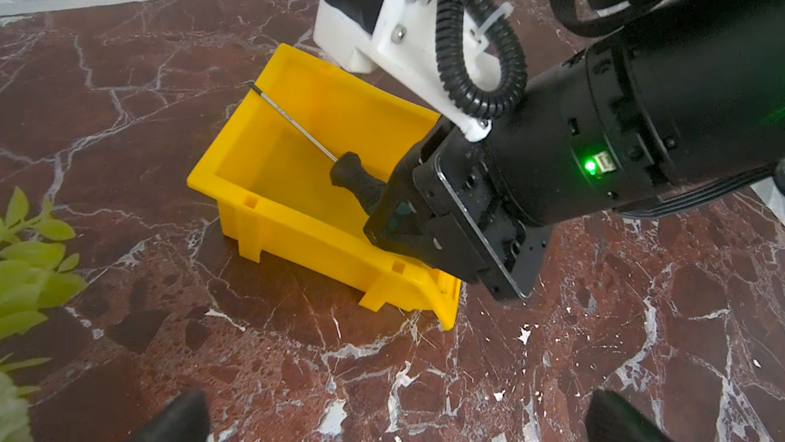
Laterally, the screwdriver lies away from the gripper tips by 2.9 centimetres left.
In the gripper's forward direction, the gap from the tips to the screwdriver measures 15.9 centimetres.
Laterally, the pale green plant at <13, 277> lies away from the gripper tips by 13.5 centimetres left.
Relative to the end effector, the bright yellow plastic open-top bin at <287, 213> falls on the left.
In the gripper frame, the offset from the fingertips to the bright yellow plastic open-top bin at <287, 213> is 6.0 centimetres left, 2.2 centimetres down and 12.7 centimetres forward.
